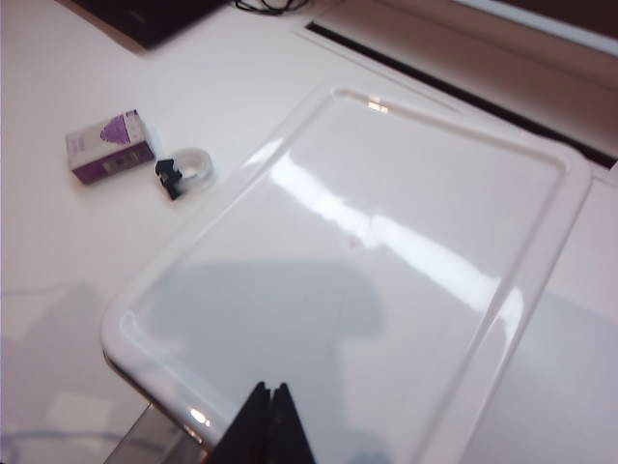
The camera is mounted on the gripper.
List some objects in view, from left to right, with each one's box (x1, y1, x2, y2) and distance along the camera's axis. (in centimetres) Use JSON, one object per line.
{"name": "purple and white box", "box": [66, 110, 154, 185], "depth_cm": 42.1}
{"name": "white plastic tray", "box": [101, 85, 590, 464], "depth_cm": 16.7}
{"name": "black plastic clip", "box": [155, 159, 183, 200], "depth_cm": 40.5}
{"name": "clear tape roll", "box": [171, 148, 216, 193], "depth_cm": 41.7}

